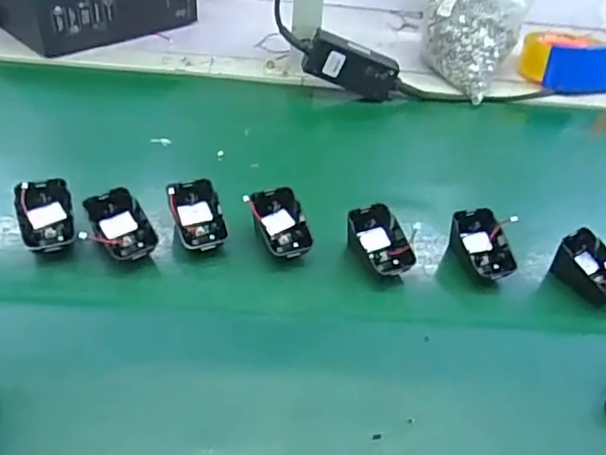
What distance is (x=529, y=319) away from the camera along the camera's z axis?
529mm

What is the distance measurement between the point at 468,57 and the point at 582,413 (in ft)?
1.668

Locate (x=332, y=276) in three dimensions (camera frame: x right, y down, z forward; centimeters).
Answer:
(2.6, 4.4, 53.9)

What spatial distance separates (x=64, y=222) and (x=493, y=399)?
0.388 meters

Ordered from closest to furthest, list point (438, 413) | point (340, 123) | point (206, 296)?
point (438, 413)
point (206, 296)
point (340, 123)

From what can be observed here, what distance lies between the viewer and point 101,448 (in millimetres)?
403

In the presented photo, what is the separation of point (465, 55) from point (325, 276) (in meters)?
0.427

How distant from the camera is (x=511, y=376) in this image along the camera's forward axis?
0.470 m

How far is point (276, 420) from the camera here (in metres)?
0.425

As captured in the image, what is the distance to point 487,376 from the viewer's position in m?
0.466

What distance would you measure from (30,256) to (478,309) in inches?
15.49

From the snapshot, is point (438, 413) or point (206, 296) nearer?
point (438, 413)

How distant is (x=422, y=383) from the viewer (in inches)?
17.81

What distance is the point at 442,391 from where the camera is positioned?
0.450 meters

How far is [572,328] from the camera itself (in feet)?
1.700

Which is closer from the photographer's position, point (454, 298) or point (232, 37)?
point (454, 298)

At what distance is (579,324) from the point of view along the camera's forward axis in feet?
1.724

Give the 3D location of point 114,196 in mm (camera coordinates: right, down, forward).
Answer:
(-167, -27, 538)

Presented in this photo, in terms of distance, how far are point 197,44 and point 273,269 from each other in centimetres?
45.1

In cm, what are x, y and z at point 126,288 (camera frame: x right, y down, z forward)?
(-14.9, 5.1, 51.1)

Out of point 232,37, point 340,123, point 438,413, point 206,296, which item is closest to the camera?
point 438,413

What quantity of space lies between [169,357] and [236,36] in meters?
0.565

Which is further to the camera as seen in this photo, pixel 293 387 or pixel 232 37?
pixel 232 37
